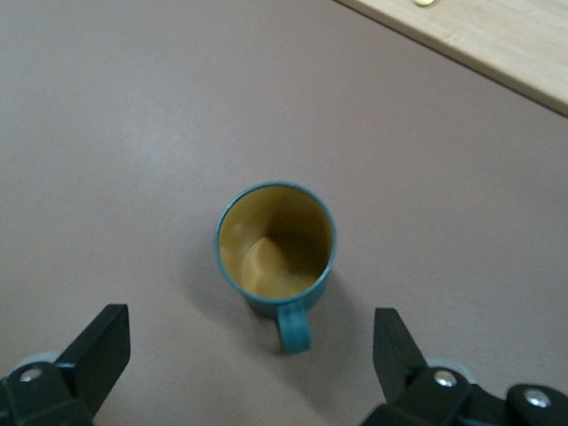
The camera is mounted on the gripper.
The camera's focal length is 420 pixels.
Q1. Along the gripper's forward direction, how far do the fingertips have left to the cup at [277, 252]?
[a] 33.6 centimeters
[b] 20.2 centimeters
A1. [b]

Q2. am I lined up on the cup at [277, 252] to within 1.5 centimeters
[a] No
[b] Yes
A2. [a]

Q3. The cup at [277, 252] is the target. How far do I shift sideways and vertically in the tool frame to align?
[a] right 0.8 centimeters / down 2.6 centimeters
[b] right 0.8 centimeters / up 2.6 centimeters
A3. [a]

